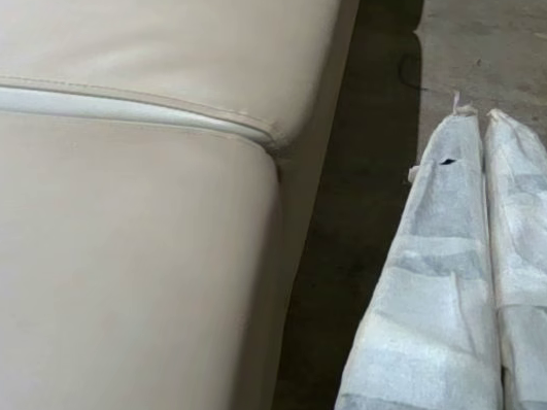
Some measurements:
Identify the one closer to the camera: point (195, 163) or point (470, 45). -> point (195, 163)
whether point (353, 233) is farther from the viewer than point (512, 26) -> no
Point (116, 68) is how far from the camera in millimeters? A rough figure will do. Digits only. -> 496
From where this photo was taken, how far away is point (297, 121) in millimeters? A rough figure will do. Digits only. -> 479
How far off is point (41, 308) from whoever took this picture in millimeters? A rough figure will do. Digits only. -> 367
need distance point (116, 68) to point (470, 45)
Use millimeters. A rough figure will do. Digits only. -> 878
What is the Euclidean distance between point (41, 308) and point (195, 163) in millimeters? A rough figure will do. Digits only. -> 122
